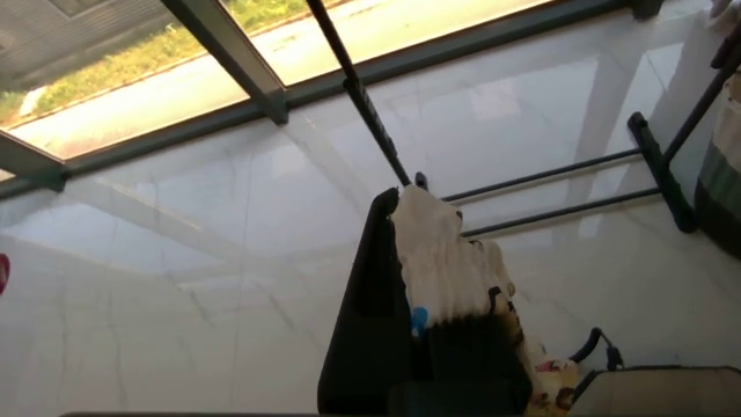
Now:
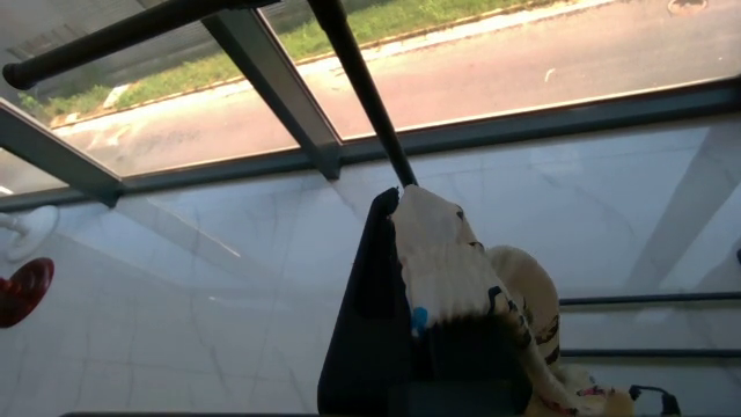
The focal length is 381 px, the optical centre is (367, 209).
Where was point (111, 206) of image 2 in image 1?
[59, 191]
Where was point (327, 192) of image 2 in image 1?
[278, 138]
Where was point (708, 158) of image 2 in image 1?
[605, 49]
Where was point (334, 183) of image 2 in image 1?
[283, 127]
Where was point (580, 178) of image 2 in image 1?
[505, 85]
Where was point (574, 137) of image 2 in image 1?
[495, 50]
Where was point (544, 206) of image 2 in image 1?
[478, 114]
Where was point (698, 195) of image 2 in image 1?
[601, 80]
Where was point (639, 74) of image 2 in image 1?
out of view
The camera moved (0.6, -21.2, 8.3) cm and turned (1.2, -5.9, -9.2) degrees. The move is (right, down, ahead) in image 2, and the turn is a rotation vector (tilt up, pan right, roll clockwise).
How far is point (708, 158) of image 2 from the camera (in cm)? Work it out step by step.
Match in image 1: (605, 49)
Lens distortion: small
With the camera's turn undone = (605, 49) rotated by (-1.2, 5.9, 9.2) degrees = (686, 92)
Shift in y = 92 − 158 = -66 px
Pixels from centre = 92 − 209 = -117 px
Depth = (focal length × move down − pixels from centre × move ahead) / shift = (381 × (-21.2) − (-117) × 8.3) / (-66) = (-8077.2 − (-971.1)) / (-66) = -7106.1 / (-66) = 107.7 cm
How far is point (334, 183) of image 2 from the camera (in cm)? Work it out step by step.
Match in image 1: (283, 127)
Lens distortion: small
With the camera's turn undone = (283, 127) rotated by (-1.2, 5.9, 9.2) degrees = (337, 127)
Shift in y = 127 − 183 = -56 px
Pixels from centre = 127 − 209 = -82 px
Depth = (focal length × move down − pixels from centre × move ahead) / shift = (381 × (-21.2) − (-82) × 8.3) / (-56) = (-8077.2 − (-680.6)) / (-56) = -7396.6 / (-56) = 132.1 cm
